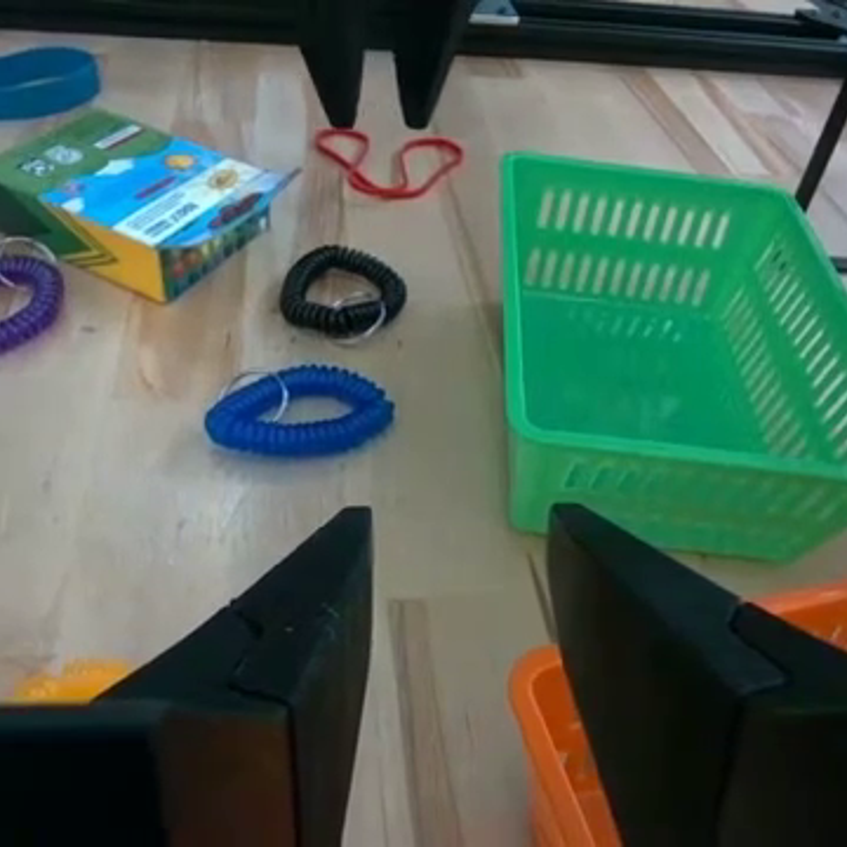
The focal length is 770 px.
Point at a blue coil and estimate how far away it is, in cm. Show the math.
Location: (245, 434)
Opposite edges: (210, 411), (391, 411)
Span in pixels = 391 − 210 = 181 px
True span ≈ 5.9 cm
Distance = focal length × true span ÷ span in pixels = 770 × 5.9 ÷ 181 = 25.1 cm
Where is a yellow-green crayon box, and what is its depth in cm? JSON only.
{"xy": [135, 201], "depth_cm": 29.8}
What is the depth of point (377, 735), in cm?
19.0
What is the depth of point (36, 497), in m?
0.229
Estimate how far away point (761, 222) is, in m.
0.295
